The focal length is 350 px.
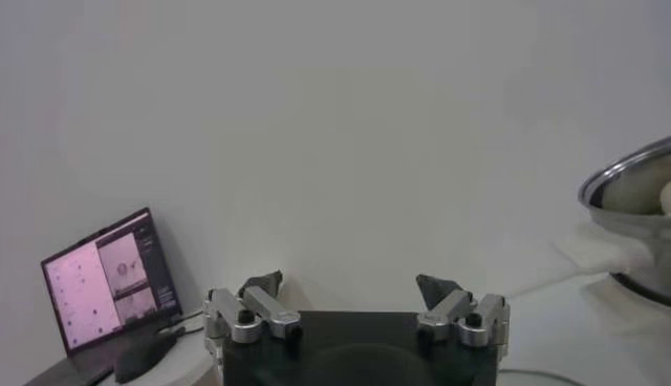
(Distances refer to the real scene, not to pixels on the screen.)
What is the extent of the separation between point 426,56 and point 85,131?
2.605ft

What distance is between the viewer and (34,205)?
0.884 metres

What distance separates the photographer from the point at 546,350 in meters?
0.480

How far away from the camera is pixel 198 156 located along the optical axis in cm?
75.1

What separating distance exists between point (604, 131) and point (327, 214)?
498 mm

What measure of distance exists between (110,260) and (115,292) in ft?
0.246

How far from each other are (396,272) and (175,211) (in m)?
0.509

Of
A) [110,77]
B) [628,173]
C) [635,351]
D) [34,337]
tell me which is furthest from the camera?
[34,337]

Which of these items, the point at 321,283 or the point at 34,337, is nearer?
the point at 321,283

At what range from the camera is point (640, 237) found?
25.9cm

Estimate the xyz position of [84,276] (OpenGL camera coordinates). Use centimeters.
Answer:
(-62.0, -20.0, -83.7)

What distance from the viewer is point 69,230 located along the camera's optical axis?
86.5 centimetres

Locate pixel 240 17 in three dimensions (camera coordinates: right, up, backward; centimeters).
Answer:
(-19.5, 35.6, -69.0)

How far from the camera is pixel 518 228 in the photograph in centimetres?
61.2

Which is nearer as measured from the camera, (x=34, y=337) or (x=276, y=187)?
(x=276, y=187)

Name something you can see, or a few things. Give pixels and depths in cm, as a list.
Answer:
- laptop (105, 281): 81.6 cm

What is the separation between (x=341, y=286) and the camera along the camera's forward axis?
706 mm

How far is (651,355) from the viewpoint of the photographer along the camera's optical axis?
40.1 cm
